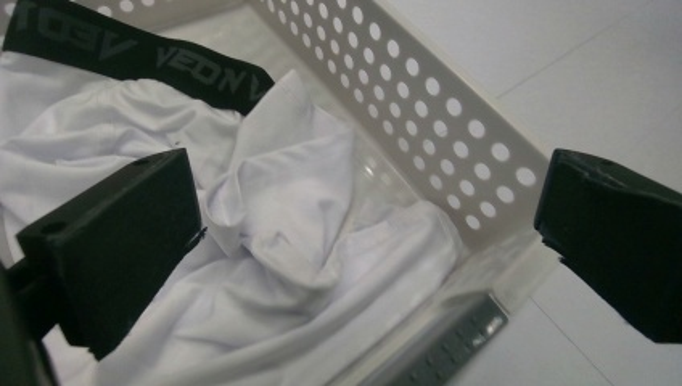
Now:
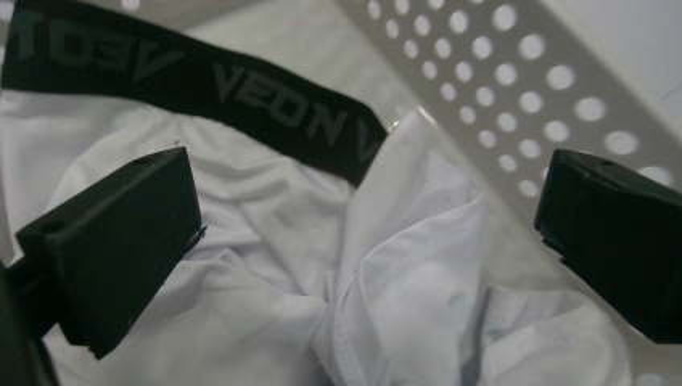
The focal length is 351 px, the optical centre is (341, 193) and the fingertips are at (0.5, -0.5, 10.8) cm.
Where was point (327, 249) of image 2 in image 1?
[223, 160]
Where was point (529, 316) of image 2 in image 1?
[387, 217]
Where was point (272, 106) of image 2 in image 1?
[194, 70]
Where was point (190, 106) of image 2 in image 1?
[138, 74]
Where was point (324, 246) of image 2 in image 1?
[221, 158]
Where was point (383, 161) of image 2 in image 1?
[267, 101]
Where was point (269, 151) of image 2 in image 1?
[187, 97]
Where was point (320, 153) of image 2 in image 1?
[225, 98]
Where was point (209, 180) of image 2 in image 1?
[143, 117]
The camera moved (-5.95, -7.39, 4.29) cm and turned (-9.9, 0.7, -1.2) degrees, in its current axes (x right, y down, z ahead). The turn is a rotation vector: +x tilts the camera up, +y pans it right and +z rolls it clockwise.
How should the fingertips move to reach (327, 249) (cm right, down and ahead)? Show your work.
In image 1: (223, 160)
Lens distortion: small
With the camera's turn undone = (223, 160) rotated by (9.9, -0.7, 1.2) degrees = (216, 94)
Disparity in y = 94 - 249 = -155 px
Pixels from centre = 94 - 193 = -99 px
Depth = (focal length · move down - pixels from centre · move ahead) / disparity = (351 · (-7.39) - (-99) · 4.29) / (-155) = (-2593.89 - (-424.71)) / (-155) = -2169.18 / (-155) = 14.0 cm
Right of the camera = (x - centre x) · depth / focal length = (327 - 341) · 14.0 / 351 = -0.6 cm
Down from the camera = (y - centre y) · depth / focal length = (249 - 193) · 14.0 / 351 = 2.2 cm
From the fingertips = (right, down, depth) - fingertips = (-0.6, 2.2, 14.0) - (0.5, -0.5, 10.8) = (-1.1, 2.7, 3.2) cm
If I closed now, would that point be between the fingertips? no
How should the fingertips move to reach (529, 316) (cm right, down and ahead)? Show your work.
In image 1: (387, 217)
Lens distortion: small
With the camera's turn undone = (387, 217) rotated by (9.9, -0.7, 1.2) degrees = (383, 157)
Disparity in y = 157 - 316 = -159 px
Pixels from centre = 157 - 193 = -36 px
Depth = (focal length · move down - pixels from centre · move ahead) / disparity = (351 · (-7.39) - (-36) · 4.29) / (-159) = (-2593.89 - (-154.44)) / (-159) = -2439.45 / (-159) = 15.3 cm
Right of the camera = (x - centre x) · depth / focal length = (529 - 341) · 15.3 / 351 = 8.2 cm
Down from the camera = (y - centre y) · depth / focal length = (316 - 193) · 15.3 / 351 = 5.4 cm
From the fingertips = (right, down, depth) - fingertips = (8.2, 5.4, 15.3) - (0.5, -0.5, 10.8) = (7.7, 5.9, 4.5) cm
If I closed now, would that point be between the fingertips? no
